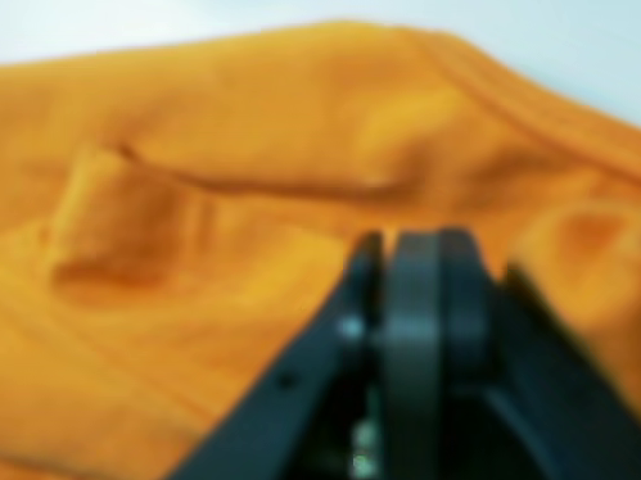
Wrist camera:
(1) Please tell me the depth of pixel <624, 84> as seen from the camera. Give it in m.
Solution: 0.137 m.
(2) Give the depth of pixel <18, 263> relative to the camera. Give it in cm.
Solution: 17.4 cm.
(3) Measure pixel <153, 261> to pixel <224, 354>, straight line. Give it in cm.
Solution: 2.6 cm.
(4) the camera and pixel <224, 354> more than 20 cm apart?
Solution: No.
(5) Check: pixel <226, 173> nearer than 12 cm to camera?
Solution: No.
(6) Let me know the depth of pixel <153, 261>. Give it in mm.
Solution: 160 mm.
